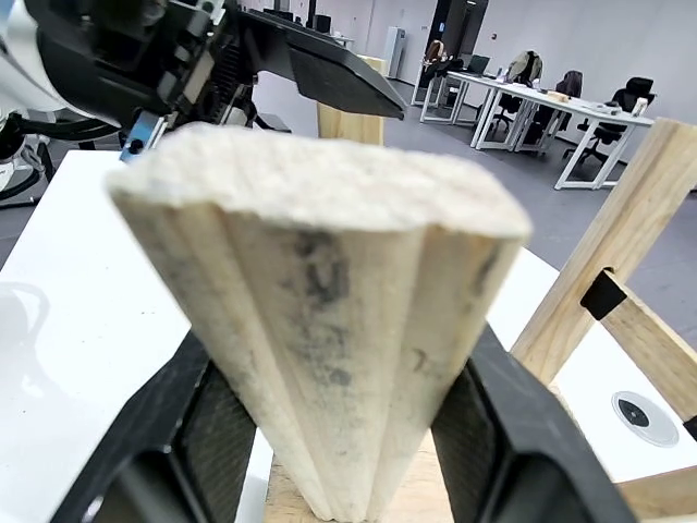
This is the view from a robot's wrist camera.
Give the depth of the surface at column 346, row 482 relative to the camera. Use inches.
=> 3.6 in.
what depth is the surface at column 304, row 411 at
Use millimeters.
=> 64 mm.
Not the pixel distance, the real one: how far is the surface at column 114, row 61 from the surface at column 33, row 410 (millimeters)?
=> 240 mm.
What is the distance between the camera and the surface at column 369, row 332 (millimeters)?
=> 49 mm.
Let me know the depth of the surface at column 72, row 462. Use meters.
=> 0.209 m.
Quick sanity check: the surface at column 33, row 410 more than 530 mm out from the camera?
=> No.
